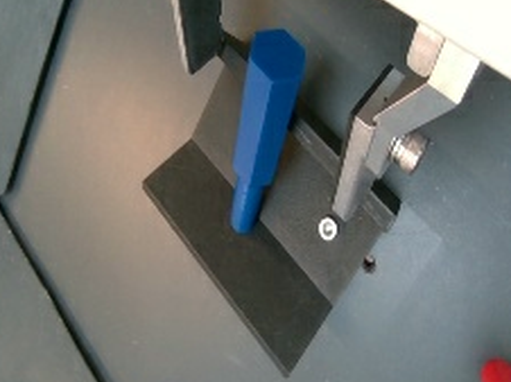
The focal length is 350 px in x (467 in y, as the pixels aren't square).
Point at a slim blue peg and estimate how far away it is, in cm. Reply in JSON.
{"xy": [276, 62], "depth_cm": 12.8}
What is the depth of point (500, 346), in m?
0.172
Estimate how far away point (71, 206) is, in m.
0.301
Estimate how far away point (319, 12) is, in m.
0.201
